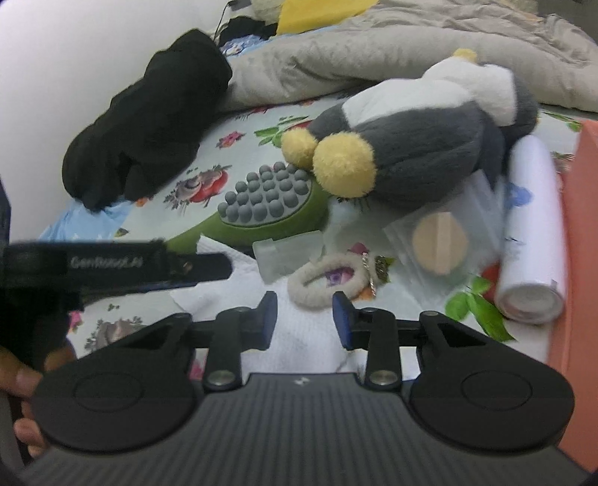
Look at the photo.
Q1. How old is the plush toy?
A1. Can't tell from the photo.

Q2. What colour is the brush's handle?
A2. The brush's handle is green.

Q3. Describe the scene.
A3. A black gripper is held over a cluttered surface covered with a floral and fruit print cloth. On it are a plush toy, a brush with rounded bristles, a fuzzy ring, a clear packet with a round item inside, and a cylindrical container. Dark fabric and a crumpled pale cloth lie farther back.

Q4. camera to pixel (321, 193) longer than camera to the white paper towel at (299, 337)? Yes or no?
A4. Yes.

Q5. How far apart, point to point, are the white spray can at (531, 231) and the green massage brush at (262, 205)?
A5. Approximately 9.3 in.

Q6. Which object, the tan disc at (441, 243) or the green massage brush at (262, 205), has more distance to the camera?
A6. The green massage brush.

